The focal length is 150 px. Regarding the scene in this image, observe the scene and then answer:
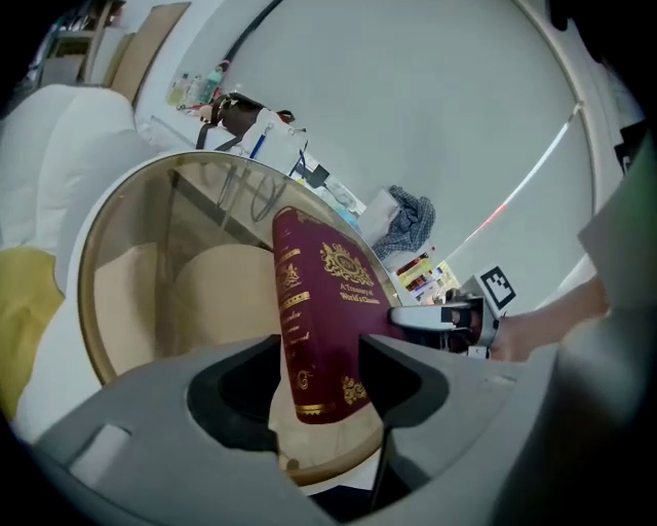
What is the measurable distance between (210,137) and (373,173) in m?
0.752

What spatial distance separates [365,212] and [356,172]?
210 mm

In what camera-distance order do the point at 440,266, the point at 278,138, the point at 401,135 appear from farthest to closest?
1. the point at 440,266
2. the point at 401,135
3. the point at 278,138

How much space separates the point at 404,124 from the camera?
52.6cm

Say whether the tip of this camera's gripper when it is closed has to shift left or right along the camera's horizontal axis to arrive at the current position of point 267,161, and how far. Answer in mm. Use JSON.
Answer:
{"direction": "left", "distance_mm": 236}

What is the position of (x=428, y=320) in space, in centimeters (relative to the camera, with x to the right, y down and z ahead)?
(12.6, 7.3, 16.5)

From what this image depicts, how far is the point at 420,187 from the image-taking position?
25.52 inches

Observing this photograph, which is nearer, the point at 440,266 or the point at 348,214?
the point at 348,214

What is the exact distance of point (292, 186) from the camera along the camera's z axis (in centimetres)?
46.2

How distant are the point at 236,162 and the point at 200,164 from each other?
0.331 ft

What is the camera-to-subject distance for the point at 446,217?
68.3cm

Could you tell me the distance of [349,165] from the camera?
26.47 inches

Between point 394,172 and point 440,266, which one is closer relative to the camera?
point 394,172

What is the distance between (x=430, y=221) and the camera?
0.582m

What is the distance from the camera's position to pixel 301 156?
20.69 inches

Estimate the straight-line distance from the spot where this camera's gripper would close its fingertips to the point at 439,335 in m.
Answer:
0.153

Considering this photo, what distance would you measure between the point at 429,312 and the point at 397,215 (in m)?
0.551

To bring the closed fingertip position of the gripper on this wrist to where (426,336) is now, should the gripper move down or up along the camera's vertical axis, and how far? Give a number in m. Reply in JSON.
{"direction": "down", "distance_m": 0.047}

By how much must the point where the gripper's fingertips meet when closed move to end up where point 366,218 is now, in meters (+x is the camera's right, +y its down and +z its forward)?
(0.174, -0.247, 0.563)

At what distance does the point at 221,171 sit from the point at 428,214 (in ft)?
2.399

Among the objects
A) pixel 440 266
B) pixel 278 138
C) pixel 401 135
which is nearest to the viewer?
pixel 278 138

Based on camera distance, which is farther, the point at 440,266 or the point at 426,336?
the point at 440,266

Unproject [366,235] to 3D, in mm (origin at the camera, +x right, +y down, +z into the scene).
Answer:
(180, -114, 676)

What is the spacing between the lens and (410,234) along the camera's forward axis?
595 millimetres

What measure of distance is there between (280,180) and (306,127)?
1.428 ft

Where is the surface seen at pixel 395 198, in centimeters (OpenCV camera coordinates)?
(30.8, -27.9, 63.2)

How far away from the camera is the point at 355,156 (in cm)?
64.6
